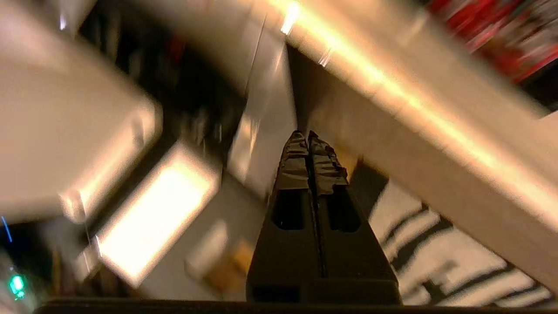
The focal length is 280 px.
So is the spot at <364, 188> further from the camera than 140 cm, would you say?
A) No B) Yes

A

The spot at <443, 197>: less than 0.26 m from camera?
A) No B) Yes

A

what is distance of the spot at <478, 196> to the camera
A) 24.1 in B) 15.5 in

A

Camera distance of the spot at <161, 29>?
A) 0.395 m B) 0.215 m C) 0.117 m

A

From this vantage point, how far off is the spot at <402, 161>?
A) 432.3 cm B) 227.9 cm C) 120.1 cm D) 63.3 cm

D

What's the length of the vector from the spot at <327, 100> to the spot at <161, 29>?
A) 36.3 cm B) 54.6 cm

A

